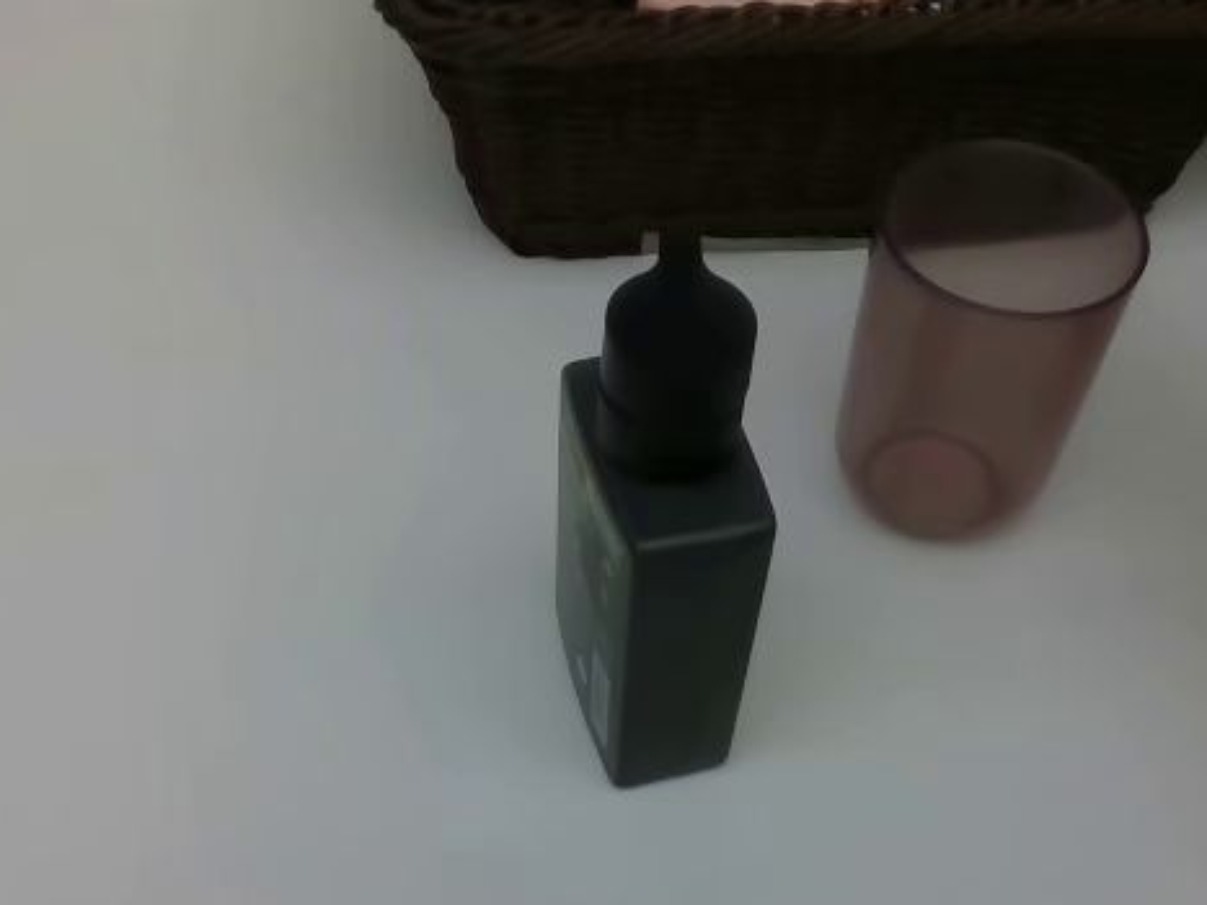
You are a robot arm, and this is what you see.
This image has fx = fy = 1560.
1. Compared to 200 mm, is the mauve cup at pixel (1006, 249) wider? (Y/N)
N
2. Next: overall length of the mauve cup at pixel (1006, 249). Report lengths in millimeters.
112
